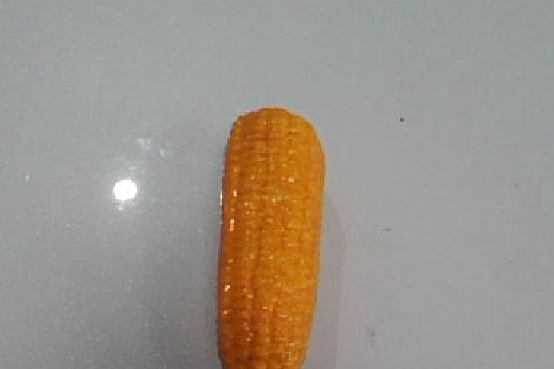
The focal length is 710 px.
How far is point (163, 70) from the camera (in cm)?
38.9
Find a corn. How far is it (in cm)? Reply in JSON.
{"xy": [275, 163], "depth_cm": 30.7}
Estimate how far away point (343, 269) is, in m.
0.330
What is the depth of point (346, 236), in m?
0.338
